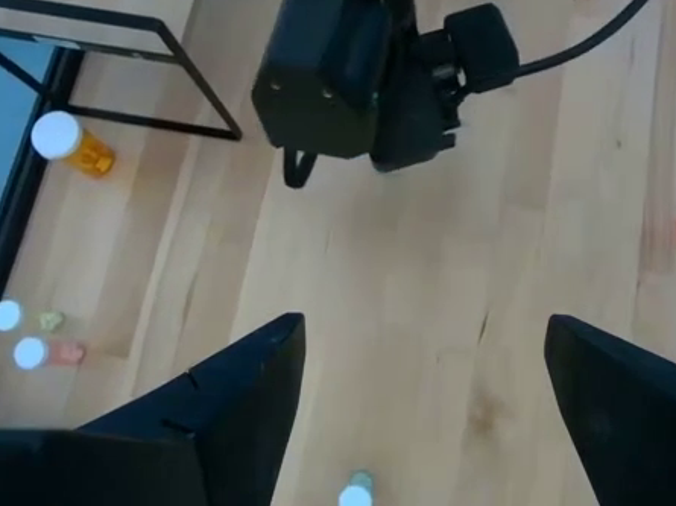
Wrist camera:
For the small bottle at [61, 139], the width is 37 millimeters.
